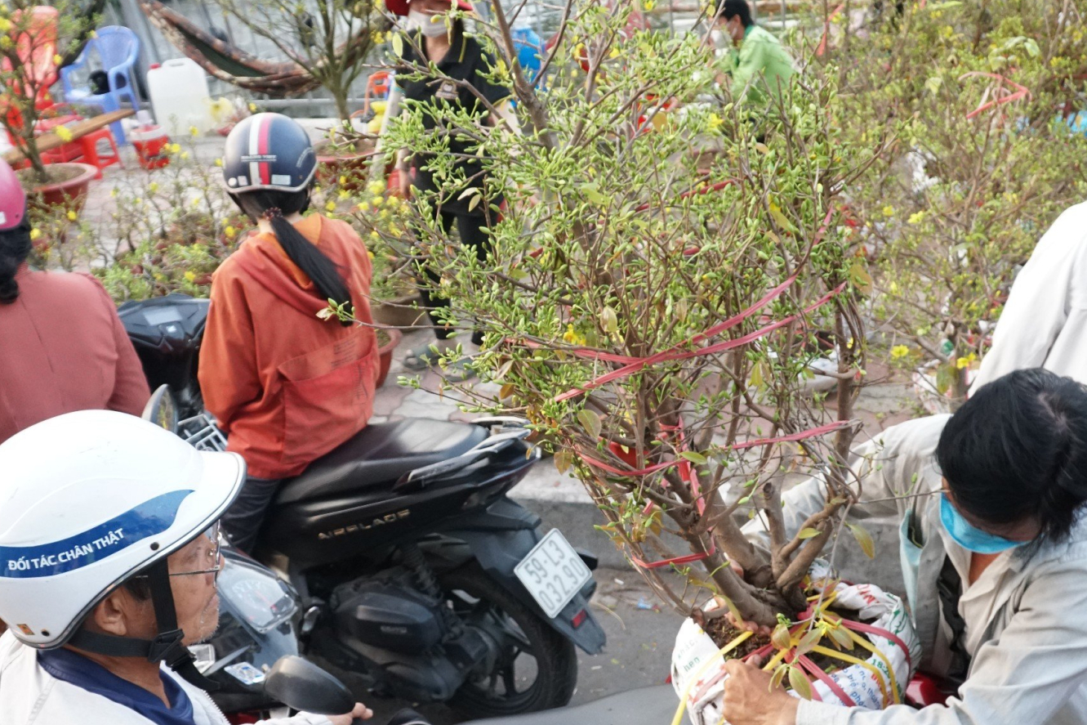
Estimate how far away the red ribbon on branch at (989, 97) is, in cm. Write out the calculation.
Endpoints: (965, 116), (1029, 90)
Real size: about 24.6 cm
Size in pixels = sqrt((1029 - 965)^2 + (116 - 90)^2) = 69 px
Focal length: about 1200 px
Depth = focal length * real size / size in pixels = 1200 * 24.6 / 69 = 427.8 cm
